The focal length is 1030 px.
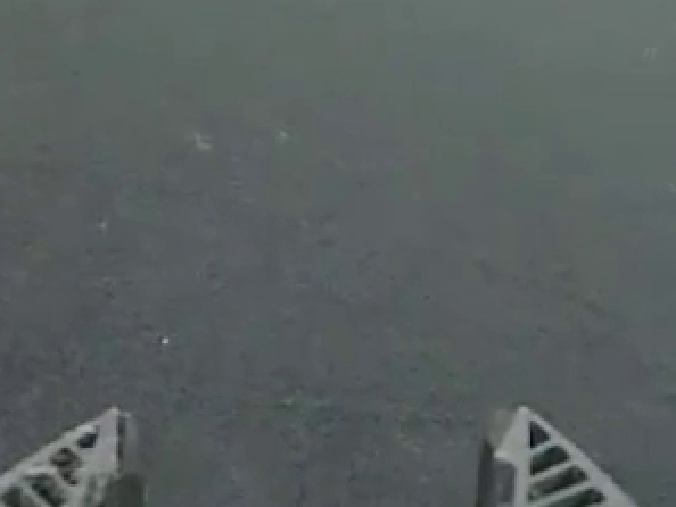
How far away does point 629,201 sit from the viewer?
0.30 meters

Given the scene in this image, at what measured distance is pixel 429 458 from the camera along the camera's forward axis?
0.23 meters

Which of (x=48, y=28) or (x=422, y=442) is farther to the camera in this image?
(x=48, y=28)

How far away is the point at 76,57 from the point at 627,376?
179 millimetres

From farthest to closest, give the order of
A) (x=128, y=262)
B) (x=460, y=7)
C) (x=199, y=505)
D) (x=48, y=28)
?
(x=460, y=7), (x=48, y=28), (x=128, y=262), (x=199, y=505)

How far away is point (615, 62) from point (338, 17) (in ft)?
0.30

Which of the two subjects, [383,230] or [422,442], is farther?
[383,230]

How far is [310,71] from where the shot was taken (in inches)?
12.53

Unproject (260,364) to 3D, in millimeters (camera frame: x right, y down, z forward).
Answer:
(-18, 26, 239)

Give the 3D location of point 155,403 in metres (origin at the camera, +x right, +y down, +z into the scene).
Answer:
(-0.041, 0.034, 0.227)

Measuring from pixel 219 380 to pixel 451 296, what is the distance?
65 mm

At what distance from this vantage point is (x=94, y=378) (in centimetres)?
22.8

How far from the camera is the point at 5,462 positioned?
210 millimetres

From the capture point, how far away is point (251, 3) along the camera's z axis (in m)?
0.34

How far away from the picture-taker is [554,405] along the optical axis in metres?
0.25

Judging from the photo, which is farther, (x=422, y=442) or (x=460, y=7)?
(x=460, y=7)

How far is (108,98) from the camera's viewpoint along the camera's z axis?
295 millimetres

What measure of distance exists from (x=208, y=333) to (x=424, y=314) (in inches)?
2.13

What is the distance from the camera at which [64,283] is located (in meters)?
0.24

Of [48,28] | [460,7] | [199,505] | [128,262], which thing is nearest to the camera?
[199,505]

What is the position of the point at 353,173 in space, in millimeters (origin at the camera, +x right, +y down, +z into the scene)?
(4, -22, 289)

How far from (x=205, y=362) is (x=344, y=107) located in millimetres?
105

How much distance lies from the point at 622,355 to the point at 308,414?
8.1 cm
